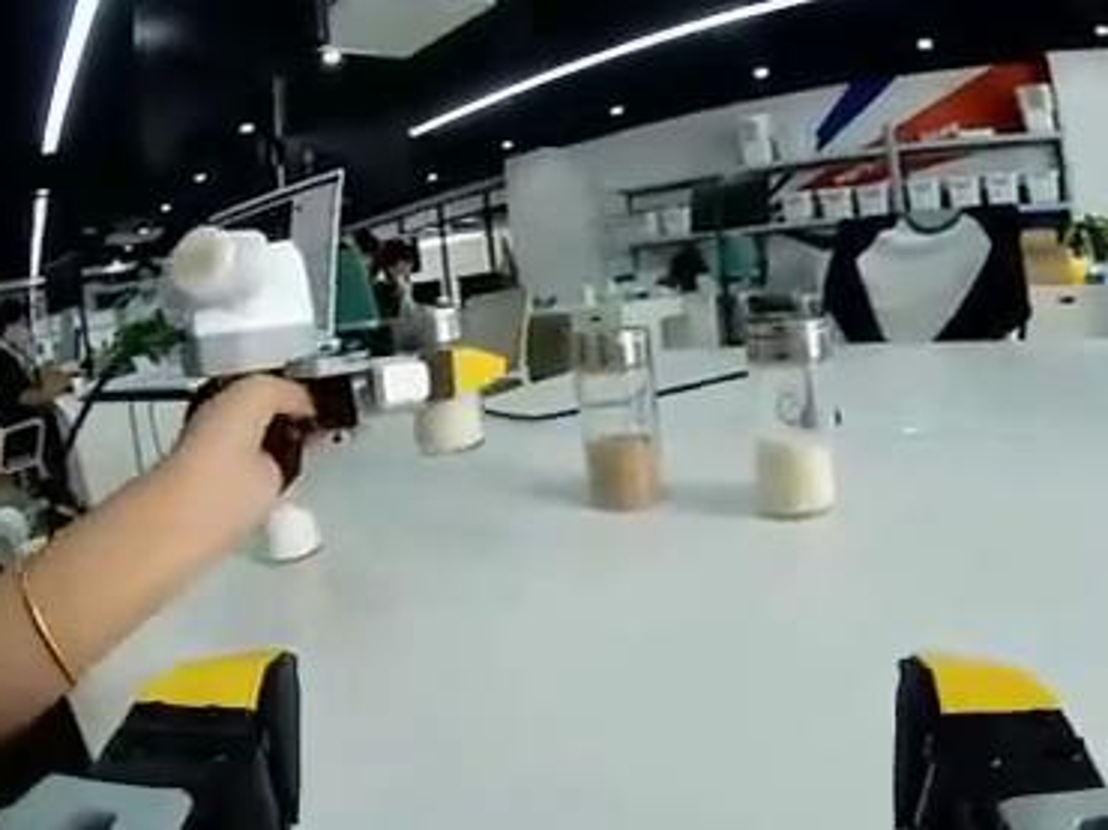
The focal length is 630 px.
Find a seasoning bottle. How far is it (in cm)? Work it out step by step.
Position in the image: (615, 379)
Endpoints: (582, 423), (656, 415)
Apparent span = sqrt((656 - 582)**2 + (423 - 415)**2) = 74 px
Physical span ~ 5.1 cm
Depth = focal length * physical span / apparent span = 630 * 5.1 / 74 = 43.4 cm
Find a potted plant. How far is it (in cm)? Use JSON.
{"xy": [1094, 238], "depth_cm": 223.1}
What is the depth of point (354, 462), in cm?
64.8
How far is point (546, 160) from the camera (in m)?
5.717
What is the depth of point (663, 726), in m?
0.204
